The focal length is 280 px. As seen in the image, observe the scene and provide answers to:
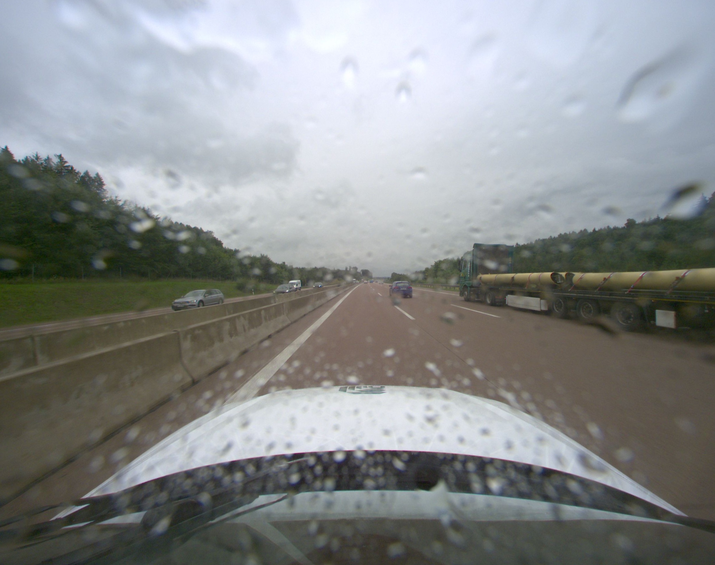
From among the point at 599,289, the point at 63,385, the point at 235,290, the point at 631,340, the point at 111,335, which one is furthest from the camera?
the point at 235,290

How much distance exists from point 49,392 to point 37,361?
2.83m

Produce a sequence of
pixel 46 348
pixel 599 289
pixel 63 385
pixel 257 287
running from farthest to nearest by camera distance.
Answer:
pixel 257 287 → pixel 599 289 → pixel 46 348 → pixel 63 385

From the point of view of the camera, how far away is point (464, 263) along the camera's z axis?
19.5 meters

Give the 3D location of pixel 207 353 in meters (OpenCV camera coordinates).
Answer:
(-2.61, 1.22, 4.96)

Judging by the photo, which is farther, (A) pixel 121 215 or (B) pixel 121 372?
(A) pixel 121 215

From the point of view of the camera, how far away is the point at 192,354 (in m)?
4.58

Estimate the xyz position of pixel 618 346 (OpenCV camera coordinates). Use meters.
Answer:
(5.80, 1.39, 6.28)

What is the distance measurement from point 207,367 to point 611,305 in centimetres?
1077

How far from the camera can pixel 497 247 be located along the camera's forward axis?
1727 centimetres

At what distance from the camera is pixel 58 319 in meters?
19.5

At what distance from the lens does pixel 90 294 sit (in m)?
28.8

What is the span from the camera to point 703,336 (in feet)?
23.1

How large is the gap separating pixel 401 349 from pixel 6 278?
4163 centimetres

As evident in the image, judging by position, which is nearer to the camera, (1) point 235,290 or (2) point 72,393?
(2) point 72,393

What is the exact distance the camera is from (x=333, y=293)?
1061 inches

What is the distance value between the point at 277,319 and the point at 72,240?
3647cm

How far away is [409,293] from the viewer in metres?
22.7

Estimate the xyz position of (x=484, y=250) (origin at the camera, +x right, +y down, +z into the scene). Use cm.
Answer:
(781, -194, 1727)

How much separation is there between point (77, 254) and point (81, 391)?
42282 mm

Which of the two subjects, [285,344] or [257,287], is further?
[257,287]

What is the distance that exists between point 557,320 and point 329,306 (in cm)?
1159

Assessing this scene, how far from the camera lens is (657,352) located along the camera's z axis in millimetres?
5717
